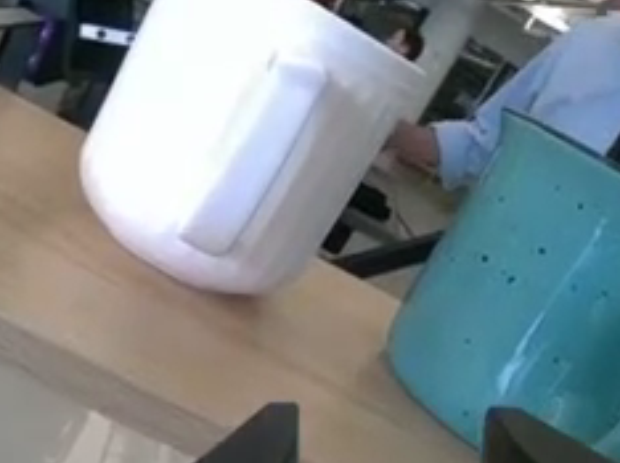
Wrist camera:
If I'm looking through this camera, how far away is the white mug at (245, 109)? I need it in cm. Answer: Around 23.4 cm
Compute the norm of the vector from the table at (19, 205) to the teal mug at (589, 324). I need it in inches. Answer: Around 6.8 in
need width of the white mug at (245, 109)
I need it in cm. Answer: Around 8.0 cm
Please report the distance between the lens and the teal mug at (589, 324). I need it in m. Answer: Around 0.253 m
